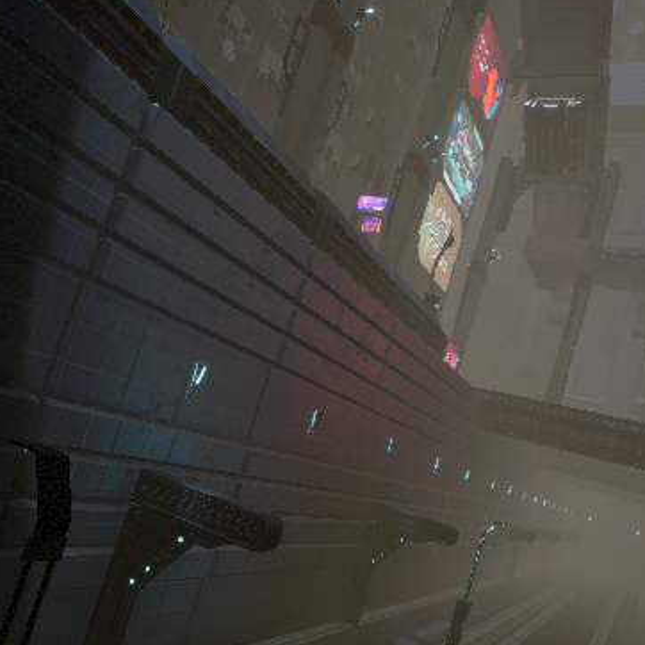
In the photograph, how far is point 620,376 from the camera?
50.9 m

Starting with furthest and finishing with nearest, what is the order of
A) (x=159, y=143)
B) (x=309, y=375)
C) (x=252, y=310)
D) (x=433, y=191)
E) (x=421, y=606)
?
(x=433, y=191)
(x=421, y=606)
(x=309, y=375)
(x=252, y=310)
(x=159, y=143)

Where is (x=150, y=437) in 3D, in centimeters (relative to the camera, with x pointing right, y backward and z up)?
(-372, -1274, -258)

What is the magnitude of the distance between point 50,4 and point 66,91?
146 cm

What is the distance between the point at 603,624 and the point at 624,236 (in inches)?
1554

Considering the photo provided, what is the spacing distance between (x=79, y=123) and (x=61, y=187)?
114cm

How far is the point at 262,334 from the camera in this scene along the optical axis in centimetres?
1539

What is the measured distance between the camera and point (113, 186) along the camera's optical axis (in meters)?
11.5

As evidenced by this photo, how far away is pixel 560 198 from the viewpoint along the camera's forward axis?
42.4 meters

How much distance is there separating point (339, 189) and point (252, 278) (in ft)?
74.3

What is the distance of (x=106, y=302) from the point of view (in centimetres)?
1181

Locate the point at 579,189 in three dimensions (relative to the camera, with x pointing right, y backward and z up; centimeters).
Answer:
(1867, -4114, 941)

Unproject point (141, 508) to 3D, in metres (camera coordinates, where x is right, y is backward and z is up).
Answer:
(-3.82, -12.19, -4.02)

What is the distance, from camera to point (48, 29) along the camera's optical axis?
10302mm

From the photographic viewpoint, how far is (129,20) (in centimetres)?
1224

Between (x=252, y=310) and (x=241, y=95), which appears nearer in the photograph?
(x=252, y=310)

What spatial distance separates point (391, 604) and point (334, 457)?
11.4m

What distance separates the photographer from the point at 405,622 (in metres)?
23.5

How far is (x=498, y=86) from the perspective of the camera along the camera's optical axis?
53323 millimetres

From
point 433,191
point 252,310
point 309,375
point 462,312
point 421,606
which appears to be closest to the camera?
point 252,310

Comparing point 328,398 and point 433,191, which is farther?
point 433,191

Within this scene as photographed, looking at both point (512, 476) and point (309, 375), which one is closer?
point (309, 375)

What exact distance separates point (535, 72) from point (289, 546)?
107 ft
